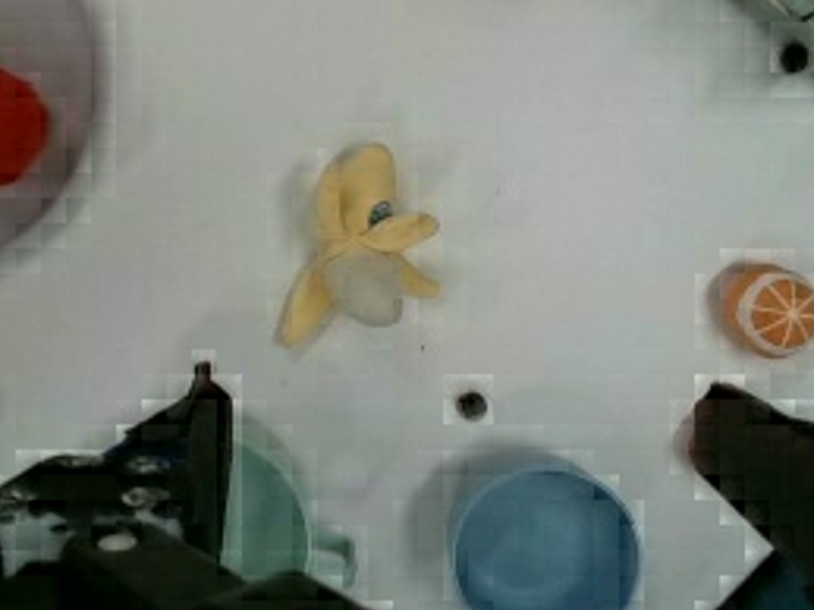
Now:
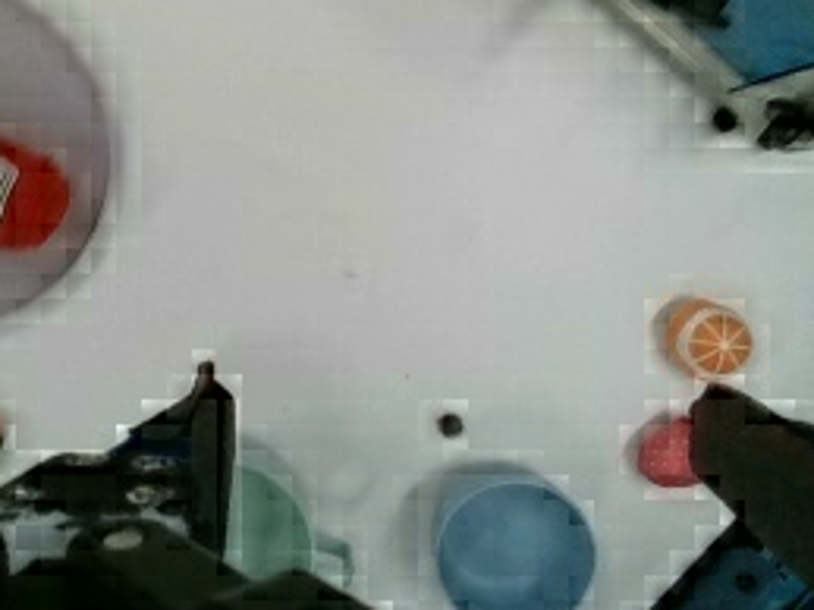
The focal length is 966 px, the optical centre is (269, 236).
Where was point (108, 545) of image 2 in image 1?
on the gripper
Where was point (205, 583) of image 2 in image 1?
on the gripper
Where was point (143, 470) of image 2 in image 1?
on the gripper
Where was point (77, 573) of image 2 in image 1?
on the gripper
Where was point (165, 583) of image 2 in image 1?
on the gripper
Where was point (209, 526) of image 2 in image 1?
on the gripper
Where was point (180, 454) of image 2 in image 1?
on the gripper
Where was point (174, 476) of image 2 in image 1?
on the gripper
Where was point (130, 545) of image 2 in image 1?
on the gripper
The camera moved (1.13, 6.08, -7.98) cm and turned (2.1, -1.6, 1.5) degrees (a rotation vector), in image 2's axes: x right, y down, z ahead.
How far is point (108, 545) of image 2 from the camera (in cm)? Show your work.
In image 1: it moves with the camera, so can't triangulate
Depth ≈ 10.1 cm
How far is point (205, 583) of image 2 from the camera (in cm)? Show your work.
In image 1: it moves with the camera, so can't triangulate
Depth ≈ 9.3 cm
